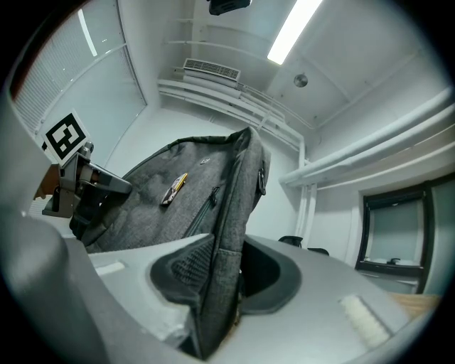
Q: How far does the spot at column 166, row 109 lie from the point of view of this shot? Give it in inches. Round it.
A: Approx. 69 inches
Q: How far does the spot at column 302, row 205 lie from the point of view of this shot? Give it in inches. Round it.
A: Approx. 61 inches
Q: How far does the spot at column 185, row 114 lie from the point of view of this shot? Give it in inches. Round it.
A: Approx. 71 inches
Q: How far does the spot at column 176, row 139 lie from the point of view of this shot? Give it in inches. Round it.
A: Approx. 65 inches
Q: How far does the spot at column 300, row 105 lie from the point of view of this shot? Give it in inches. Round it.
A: Approx. 63 inches
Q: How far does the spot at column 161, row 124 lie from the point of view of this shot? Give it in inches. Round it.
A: Approx. 65 inches
